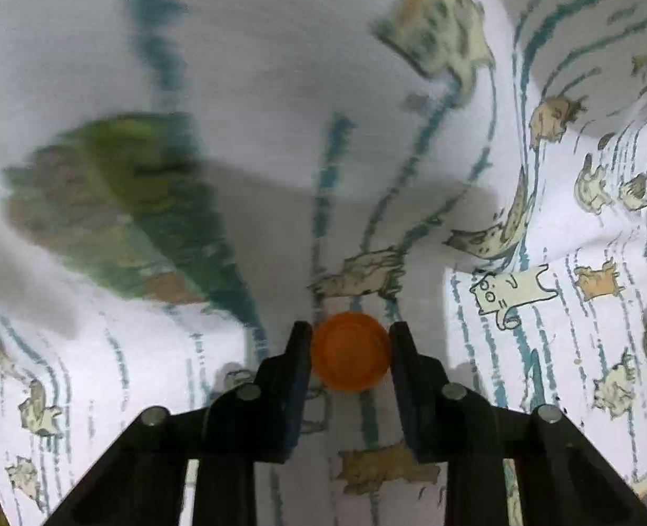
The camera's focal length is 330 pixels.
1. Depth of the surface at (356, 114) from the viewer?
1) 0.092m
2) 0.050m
2
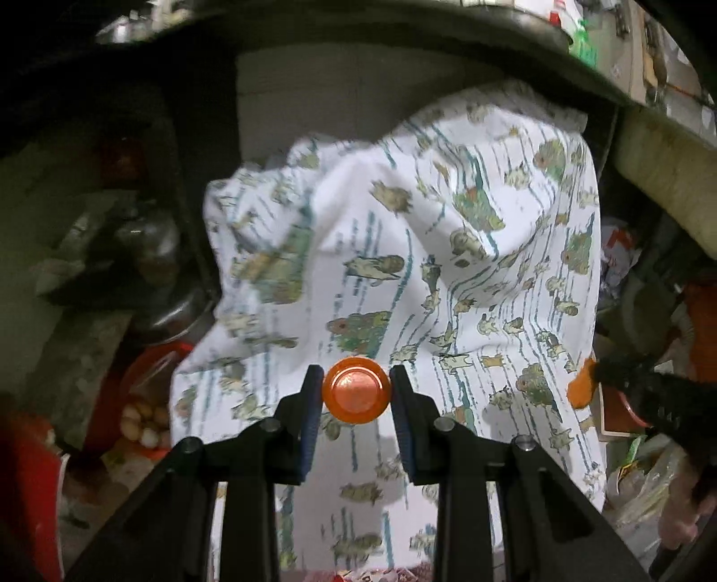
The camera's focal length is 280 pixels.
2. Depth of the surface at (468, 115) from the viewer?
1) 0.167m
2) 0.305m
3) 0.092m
2
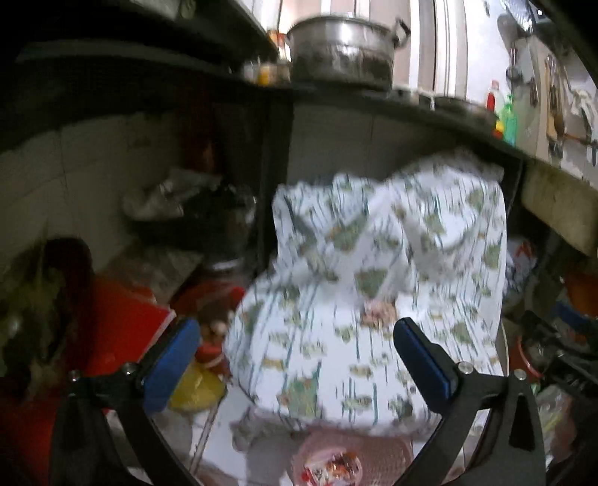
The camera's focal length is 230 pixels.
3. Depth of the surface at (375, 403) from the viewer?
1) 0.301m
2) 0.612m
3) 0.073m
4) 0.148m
1
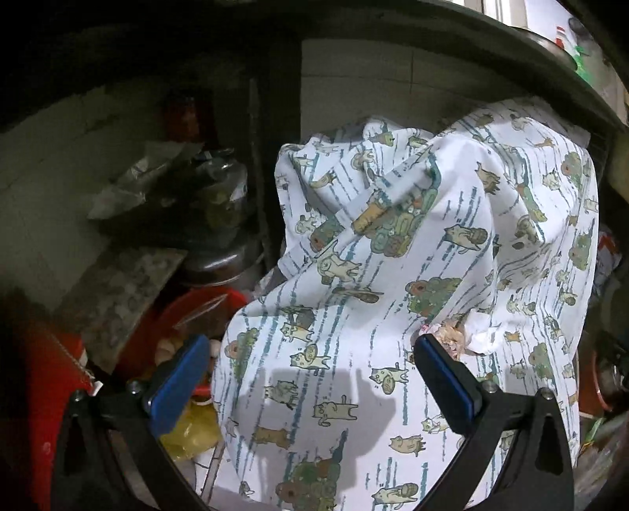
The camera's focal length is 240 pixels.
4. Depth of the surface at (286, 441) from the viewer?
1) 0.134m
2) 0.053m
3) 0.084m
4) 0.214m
4
